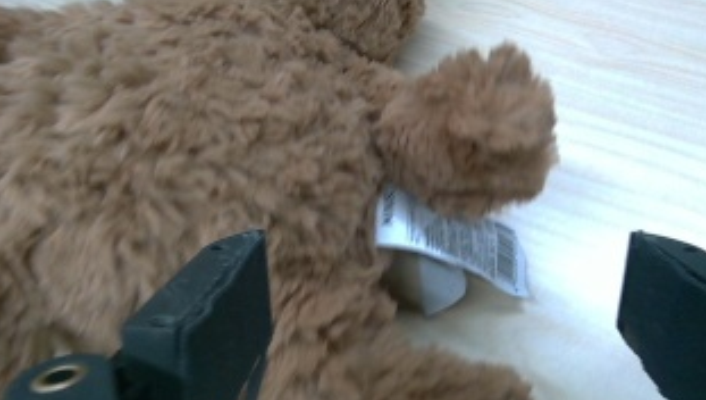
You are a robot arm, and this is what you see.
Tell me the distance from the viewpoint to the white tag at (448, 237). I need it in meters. ~0.183 m
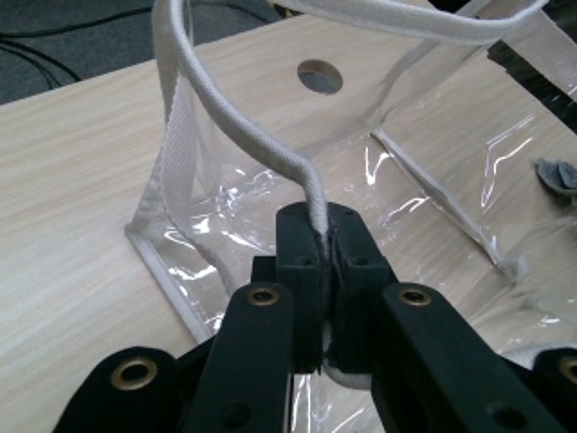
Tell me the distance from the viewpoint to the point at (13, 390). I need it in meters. ~0.216 m
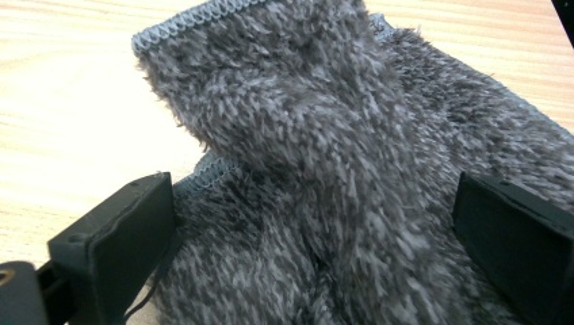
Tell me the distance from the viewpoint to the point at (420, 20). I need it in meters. ~0.160 m
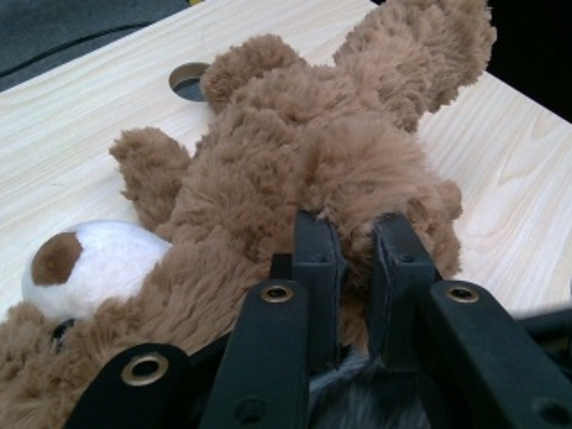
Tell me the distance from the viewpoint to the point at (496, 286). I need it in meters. ~0.279 m
